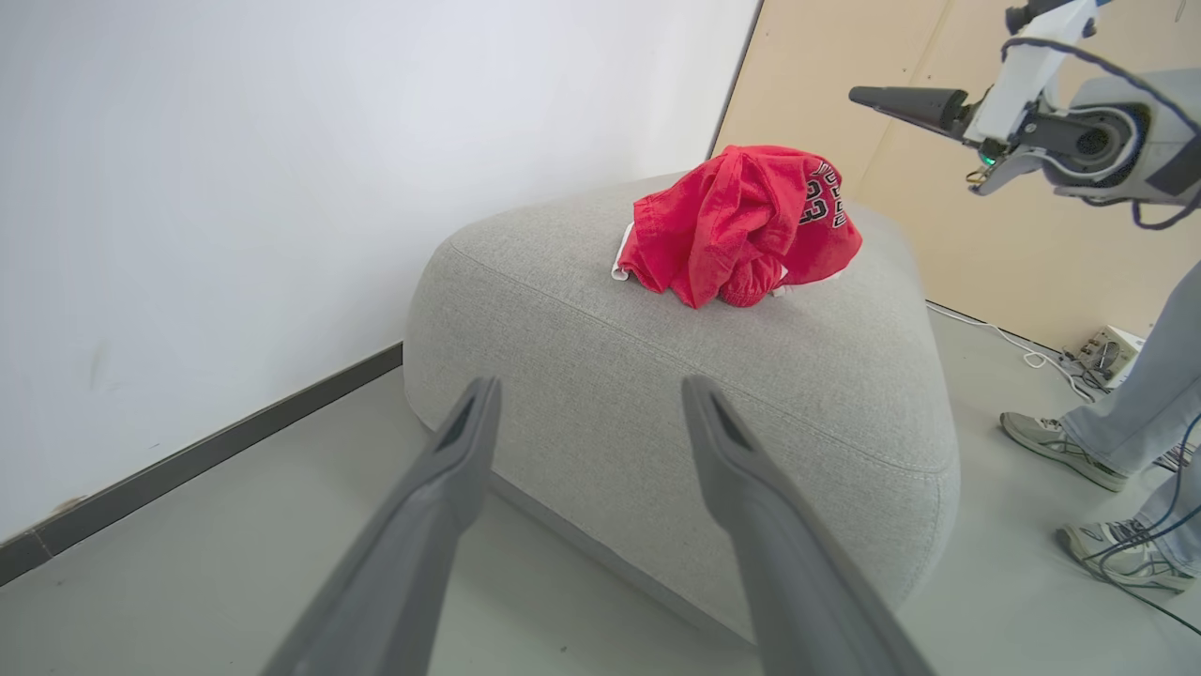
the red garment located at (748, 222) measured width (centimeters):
13
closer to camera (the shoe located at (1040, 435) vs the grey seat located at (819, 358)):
grey seat
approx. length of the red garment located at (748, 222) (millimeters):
185
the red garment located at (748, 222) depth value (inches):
14
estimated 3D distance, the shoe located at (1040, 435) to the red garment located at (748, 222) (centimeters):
115
